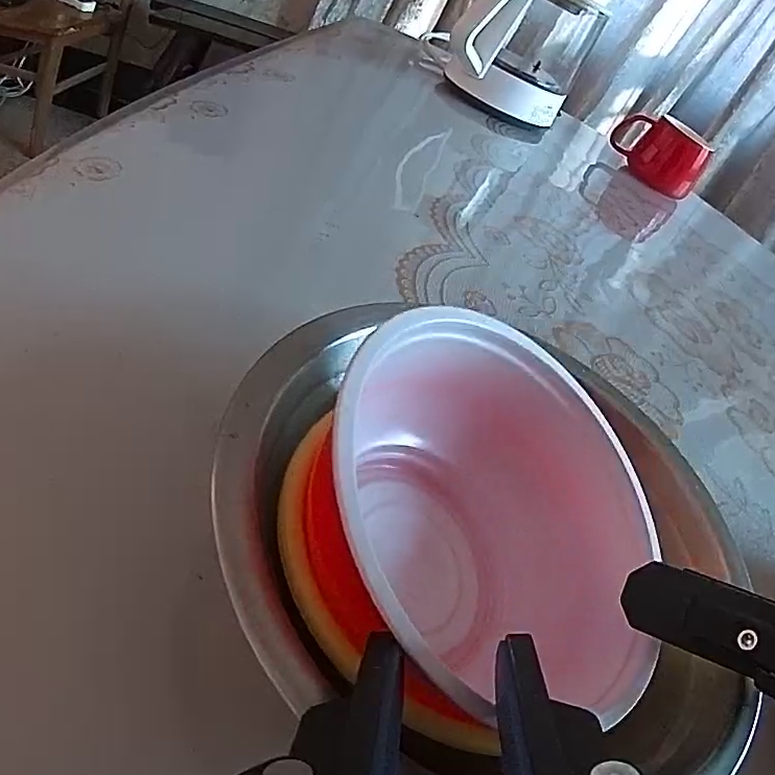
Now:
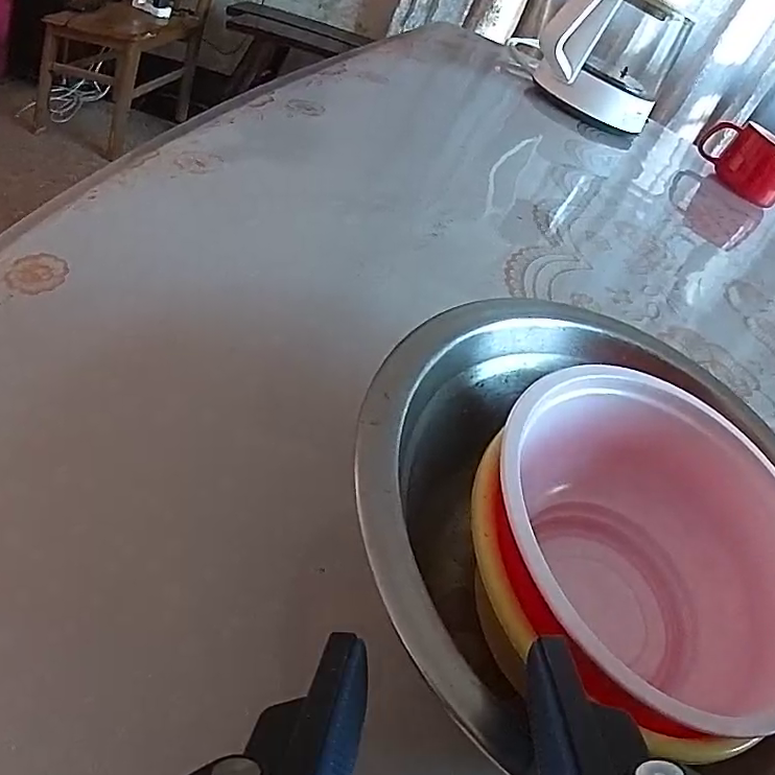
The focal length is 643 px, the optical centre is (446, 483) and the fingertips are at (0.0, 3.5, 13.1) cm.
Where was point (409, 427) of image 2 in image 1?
[271, 437]
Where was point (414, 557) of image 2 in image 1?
[266, 565]
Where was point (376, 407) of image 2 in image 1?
[236, 419]
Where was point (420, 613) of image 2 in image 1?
[268, 619]
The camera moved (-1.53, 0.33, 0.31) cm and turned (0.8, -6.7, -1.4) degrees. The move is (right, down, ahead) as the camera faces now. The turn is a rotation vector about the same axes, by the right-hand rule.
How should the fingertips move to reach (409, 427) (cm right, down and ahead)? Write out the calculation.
In image 1: (271, 437)
Lens distortion: too large to triangulate
Depth by eye: about 15.2 cm
Right of the camera = (x - centre x) * depth / focal length = (409 - 446) * 15.2 / 643 = -0.9 cm
Down from the camera = (y - centre y) * depth / focal length = (427 - 483) * 15.2 / 643 = -1.3 cm
From the fingertips = (right, down, depth) - fingertips = (-0.9, -1.3, 15.2) - (0.0, 3.5, 13.1) = (-0.9, -4.8, 2.1) cm
Would the fingertips close on that exact spot? no
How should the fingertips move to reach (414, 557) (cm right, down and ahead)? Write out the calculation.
In image 1: (266, 565)
Lens distortion: too large to triangulate
Depth by eye: about 12.5 cm
Right of the camera = (x - centre x) * depth / focal length = (414 - 446) * 12.5 / 643 = -0.6 cm
Down from the camera = (y - centre y) * depth / focal length = (557 - 483) * 12.5 / 643 = 1.4 cm
From the fingertips = (right, down, depth) - fingertips = (-0.6, 1.4, 12.5) - (0.0, 3.5, 13.1) = (-0.6, -2.1, -0.6) cm
Would the fingertips close on that exact spot? no
